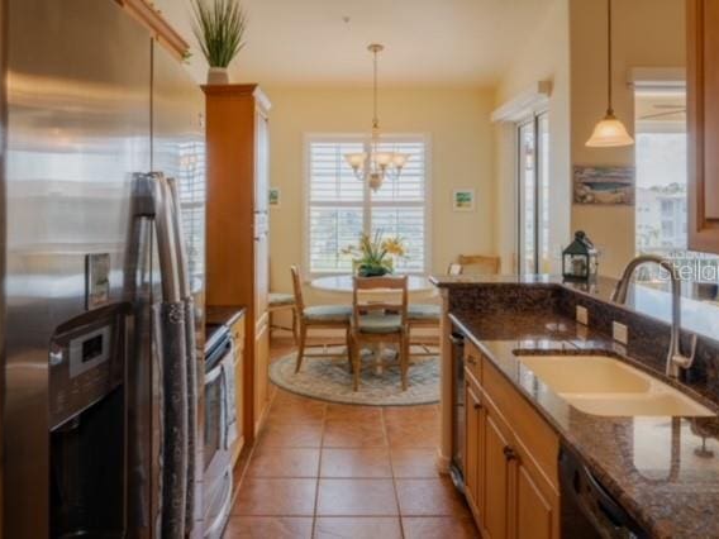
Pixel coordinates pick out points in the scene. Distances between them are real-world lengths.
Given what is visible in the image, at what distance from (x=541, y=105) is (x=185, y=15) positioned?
3.06 meters

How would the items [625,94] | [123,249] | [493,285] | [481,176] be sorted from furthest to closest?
[481,176] > [625,94] > [493,285] > [123,249]

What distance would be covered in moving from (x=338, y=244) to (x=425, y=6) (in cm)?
288

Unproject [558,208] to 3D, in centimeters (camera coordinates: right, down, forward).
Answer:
(160, -49, 454)

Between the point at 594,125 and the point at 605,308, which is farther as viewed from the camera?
the point at 594,125

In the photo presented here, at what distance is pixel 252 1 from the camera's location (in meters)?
4.71

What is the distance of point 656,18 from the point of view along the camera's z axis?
4.18 m

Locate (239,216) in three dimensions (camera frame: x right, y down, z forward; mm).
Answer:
(-693, -305, 3337)

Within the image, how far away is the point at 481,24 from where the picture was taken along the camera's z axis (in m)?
5.06

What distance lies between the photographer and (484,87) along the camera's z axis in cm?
654

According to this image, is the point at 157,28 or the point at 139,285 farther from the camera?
the point at 157,28

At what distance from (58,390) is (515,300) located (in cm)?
255

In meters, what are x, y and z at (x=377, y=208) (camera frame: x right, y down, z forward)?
(0.22, -0.72, 6.73)

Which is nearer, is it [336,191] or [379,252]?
[379,252]

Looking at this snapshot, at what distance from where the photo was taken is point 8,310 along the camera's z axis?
74 centimetres

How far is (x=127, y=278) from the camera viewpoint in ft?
3.51

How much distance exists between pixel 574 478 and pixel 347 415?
2960 mm

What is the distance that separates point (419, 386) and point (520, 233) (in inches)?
87.7

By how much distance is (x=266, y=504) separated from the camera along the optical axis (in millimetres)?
2829

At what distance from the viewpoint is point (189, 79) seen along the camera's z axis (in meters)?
1.53

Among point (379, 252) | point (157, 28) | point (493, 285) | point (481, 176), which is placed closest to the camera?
point (157, 28)

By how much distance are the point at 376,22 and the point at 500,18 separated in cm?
107

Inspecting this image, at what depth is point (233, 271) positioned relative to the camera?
3345 mm
